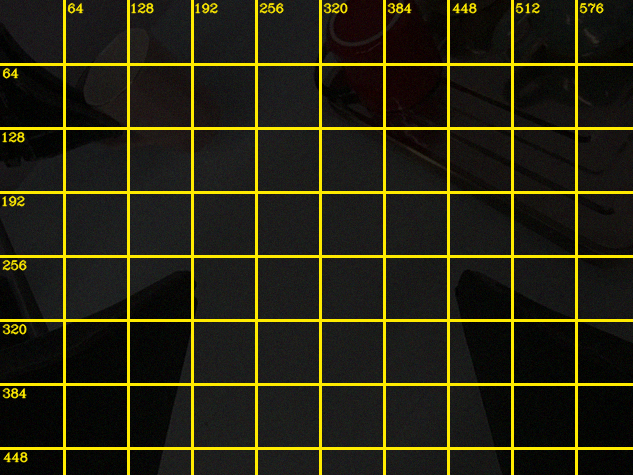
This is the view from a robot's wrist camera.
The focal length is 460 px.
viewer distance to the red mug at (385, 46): 37.6 cm
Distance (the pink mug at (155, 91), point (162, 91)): 0.7 cm
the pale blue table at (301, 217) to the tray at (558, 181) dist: 22.9 cm
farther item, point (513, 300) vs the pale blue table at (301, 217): the pale blue table at (301, 217)
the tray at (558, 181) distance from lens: 34.7 cm
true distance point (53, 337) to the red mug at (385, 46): 35.2 cm
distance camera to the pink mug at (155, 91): 41.0 cm
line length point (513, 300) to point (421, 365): 25.3 cm
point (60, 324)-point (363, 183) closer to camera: point (363, 183)
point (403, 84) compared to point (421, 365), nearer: point (421, 365)
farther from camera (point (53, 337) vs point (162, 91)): point (162, 91)
